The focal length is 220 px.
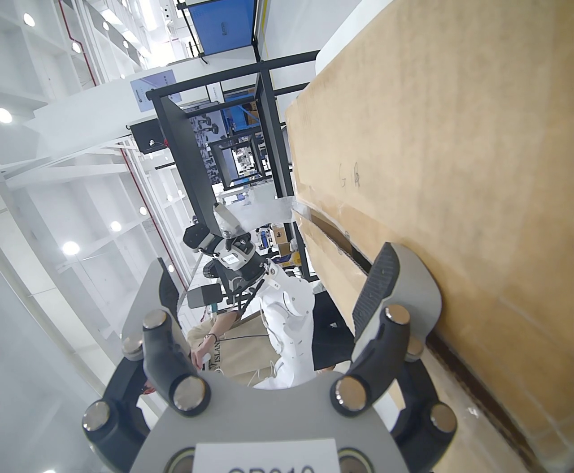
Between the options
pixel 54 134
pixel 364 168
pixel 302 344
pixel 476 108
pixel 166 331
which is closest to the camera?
pixel 476 108

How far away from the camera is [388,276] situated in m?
0.083

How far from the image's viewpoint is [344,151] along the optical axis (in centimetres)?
13.0

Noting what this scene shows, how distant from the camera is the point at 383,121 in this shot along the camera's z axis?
0.086m

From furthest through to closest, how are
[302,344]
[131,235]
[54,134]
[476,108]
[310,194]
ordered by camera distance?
[131,235], [54,134], [302,344], [310,194], [476,108]

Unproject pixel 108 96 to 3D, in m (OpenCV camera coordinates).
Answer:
(-2.579, -2.143, 3.074)

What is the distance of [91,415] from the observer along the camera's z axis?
58 millimetres

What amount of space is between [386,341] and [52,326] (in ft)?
15.640

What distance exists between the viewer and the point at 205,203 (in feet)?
2.648

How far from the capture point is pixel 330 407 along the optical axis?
0.054 metres

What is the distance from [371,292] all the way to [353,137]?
8.1cm

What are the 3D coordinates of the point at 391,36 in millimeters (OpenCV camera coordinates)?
(38, -68, 66)

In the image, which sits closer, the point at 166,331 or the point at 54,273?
the point at 166,331

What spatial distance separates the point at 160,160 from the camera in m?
4.667

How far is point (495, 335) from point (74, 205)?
206.26 inches

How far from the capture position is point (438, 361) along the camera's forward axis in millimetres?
83

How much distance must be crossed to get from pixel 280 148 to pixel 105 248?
4.708 m

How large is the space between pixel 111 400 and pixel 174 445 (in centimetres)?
3.2

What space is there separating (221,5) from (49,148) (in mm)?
3294

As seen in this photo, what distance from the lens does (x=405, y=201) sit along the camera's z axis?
87mm

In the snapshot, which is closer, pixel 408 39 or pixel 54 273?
pixel 408 39

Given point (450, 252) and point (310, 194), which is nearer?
point (450, 252)

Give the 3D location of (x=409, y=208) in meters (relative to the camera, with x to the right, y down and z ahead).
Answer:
(0.053, -0.011, 0.086)
